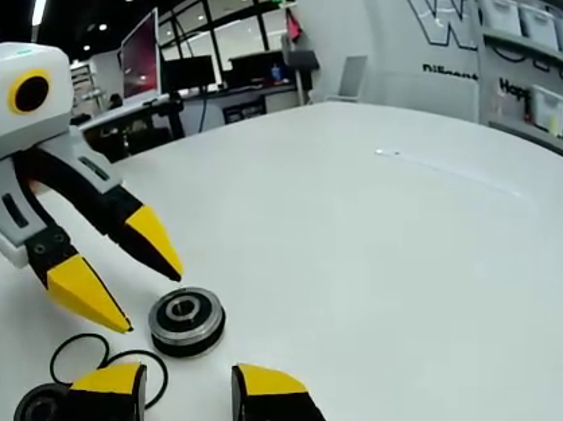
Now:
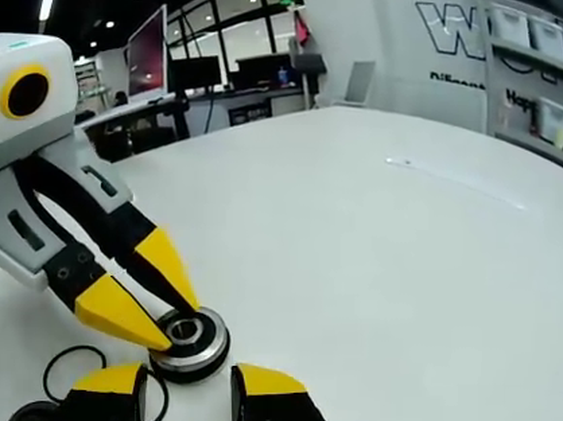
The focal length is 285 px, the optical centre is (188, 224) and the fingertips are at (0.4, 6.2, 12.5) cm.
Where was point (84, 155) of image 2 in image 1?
[79, 148]
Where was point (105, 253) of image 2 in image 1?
[100, 231]
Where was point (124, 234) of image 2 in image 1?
[116, 211]
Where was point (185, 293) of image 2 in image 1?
[171, 260]
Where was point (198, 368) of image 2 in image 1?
[195, 341]
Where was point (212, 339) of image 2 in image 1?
[207, 316]
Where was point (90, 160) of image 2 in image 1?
[85, 152]
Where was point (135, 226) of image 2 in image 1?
[125, 202]
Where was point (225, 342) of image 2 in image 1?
[220, 318]
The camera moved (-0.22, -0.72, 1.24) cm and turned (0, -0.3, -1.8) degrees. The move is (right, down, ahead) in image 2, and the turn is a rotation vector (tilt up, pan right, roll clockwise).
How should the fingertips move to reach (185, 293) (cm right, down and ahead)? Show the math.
Match in image 1: (171, 260)
Lens distortion: too large to triangulate
Depth ≈ 14.4 cm
Right of the camera = (x - centre x) × depth / focal length = (185 - 188) × 14.4 / 285 = -0.2 cm
Down from the camera = (y - centre y) × depth / focal length = (293 - 224) × 14.4 / 285 = 3.5 cm
From the fingertips = (right, down, depth) - fingertips = (-0.2, 3.5, 14.4) - (0.4, 6.2, 12.5) = (-0.6, -2.7, 1.9) cm
Would the fingertips close on that exact spot? no
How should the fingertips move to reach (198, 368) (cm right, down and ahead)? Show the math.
Match in image 1: (195, 341)
Lens distortion: too large to triangulate
Depth ≈ 12.4 cm
Right of the camera ≈ 0.5 cm
Down from the camera ≈ 6.8 cm
From the fingertips = (right, down, depth) - fingertips = (0.5, 6.8, 12.4) - (0.4, 6.2, 12.5) = (0.1, 0.6, -0.1) cm
Would the fingertips close on that exact spot? yes
